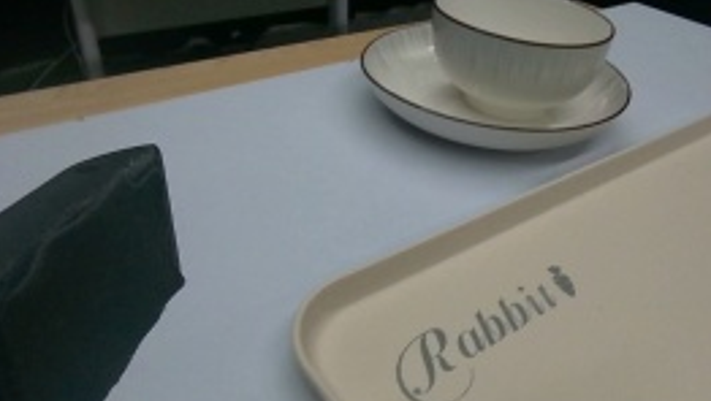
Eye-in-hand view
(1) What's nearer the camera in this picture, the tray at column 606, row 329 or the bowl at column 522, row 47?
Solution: tray
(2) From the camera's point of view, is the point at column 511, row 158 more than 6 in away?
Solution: yes
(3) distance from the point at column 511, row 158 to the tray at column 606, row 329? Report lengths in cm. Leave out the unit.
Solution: 14.3
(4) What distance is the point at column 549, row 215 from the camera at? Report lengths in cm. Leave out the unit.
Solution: 30.5
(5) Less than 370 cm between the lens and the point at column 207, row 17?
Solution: yes
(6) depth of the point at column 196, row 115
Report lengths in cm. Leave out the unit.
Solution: 39.0
